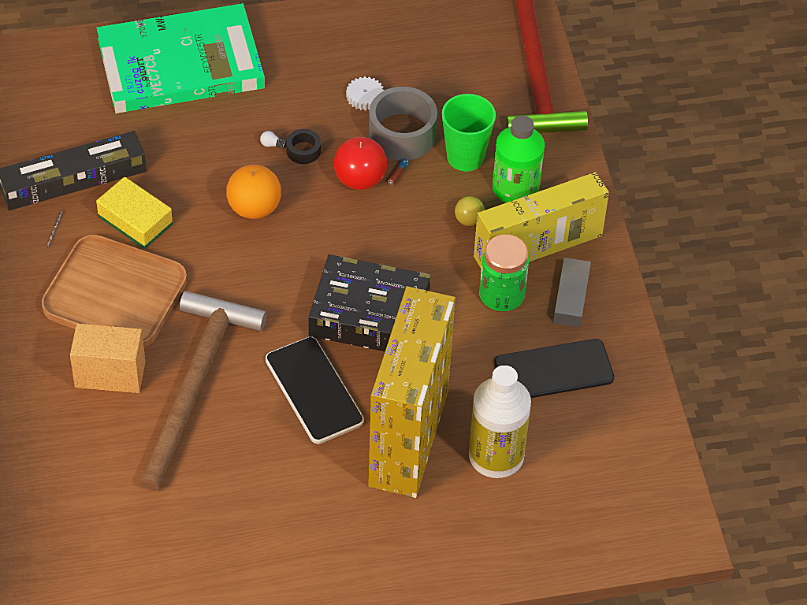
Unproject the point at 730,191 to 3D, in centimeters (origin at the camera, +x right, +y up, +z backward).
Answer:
(58.3, 19.7, -417.1)

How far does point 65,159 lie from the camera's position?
10.313 ft

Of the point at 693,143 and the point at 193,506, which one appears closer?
the point at 193,506

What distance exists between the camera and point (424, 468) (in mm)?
2902

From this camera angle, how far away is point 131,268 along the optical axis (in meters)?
3.081

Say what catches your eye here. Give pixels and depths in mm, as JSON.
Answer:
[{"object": "phone", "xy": [314, 390], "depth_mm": 2967}, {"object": "box", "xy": [548, 217], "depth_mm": 3046}]

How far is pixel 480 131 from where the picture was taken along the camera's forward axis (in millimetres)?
3124

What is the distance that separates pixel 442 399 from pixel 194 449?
31.6 centimetres

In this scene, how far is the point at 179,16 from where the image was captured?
3.326 m

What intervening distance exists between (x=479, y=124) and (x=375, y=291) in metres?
0.319

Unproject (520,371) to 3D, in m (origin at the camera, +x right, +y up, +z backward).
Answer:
(0.150, -0.088, -2.993)

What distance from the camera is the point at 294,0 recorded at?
3.381m

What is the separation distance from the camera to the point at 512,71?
3310 mm

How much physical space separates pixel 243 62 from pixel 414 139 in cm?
28.3

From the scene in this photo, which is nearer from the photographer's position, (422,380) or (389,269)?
(422,380)

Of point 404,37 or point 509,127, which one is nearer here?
point 509,127

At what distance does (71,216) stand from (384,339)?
472 millimetres

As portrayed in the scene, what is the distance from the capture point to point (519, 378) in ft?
9.797
